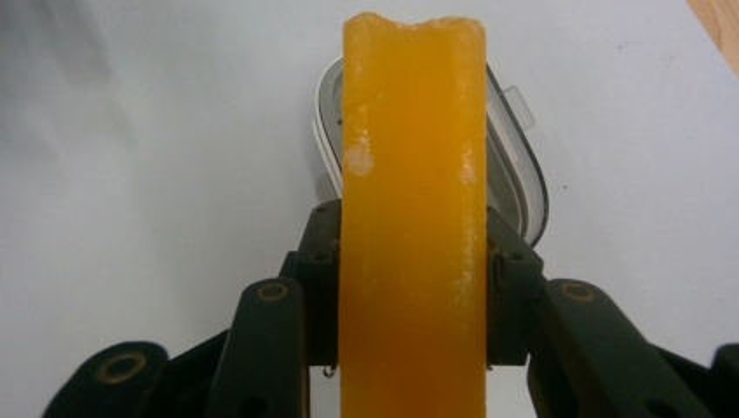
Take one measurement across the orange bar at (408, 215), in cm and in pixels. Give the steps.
Actual size ≈ 2.9 cm
Edge pixels: (342, 215), (485, 215)
Apparent size = 485 - 342 = 143 px
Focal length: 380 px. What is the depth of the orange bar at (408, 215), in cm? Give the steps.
Distance from the camera = focal length * actual size / apparent size = 380 * 2.9 / 143 = 7.7 cm
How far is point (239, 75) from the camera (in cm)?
23.4
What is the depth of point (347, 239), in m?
0.08
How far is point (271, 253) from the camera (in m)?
0.22
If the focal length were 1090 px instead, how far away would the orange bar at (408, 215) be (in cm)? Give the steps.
Distance from the camera = focal length * actual size / apparent size = 1090 * 2.9 / 143 = 22.1 cm
